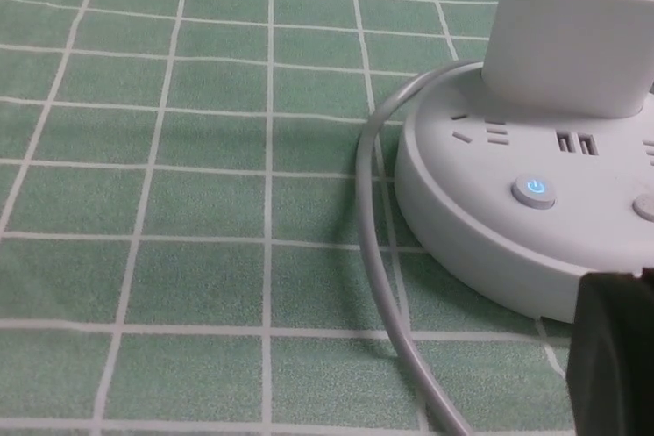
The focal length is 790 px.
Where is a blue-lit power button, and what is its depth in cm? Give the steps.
Location: (533, 191)
Opposite edges: (513, 181), (554, 202)
Span in the image = √((554 − 513)² + (202 − 181)²) = 46 px
True span ≈ 1.6 cm
Depth = focal length × true span / span in the image = 790 × 1.6 / 46 = 27.5 cm
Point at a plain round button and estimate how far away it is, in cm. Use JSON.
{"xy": [650, 206], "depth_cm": 28.5}
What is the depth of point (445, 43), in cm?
42.7
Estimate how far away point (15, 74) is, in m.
0.37
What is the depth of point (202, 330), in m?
0.27
